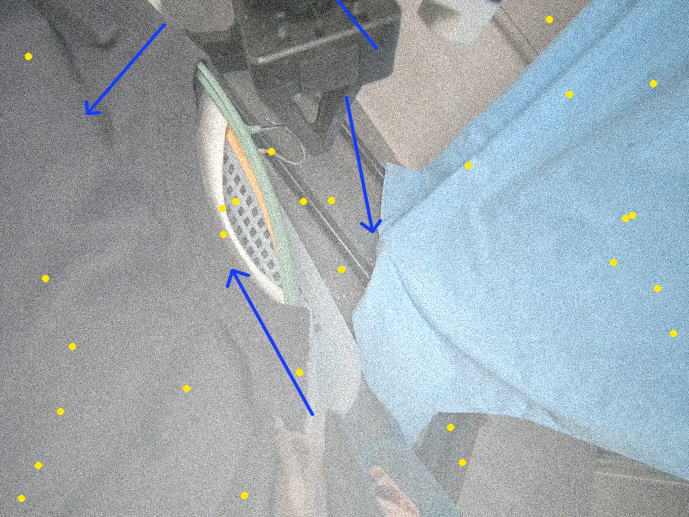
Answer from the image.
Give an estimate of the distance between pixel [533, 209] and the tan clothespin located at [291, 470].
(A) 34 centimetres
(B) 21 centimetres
A
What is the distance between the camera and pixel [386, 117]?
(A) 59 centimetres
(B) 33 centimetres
A
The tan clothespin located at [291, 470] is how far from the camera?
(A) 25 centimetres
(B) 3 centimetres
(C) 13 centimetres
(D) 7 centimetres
D
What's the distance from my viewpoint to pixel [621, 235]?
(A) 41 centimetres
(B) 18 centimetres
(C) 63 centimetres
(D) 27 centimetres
D
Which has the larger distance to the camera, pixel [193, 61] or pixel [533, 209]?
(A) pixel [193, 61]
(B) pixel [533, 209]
B
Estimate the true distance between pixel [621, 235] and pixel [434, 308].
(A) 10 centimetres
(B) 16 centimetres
B
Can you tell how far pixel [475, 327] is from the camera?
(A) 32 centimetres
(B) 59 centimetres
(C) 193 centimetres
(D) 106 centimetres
A
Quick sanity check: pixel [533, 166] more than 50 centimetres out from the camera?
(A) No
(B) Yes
A
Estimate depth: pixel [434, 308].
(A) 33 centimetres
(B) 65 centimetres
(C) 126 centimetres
A
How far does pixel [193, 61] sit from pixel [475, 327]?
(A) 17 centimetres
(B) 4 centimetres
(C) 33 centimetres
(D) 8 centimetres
C
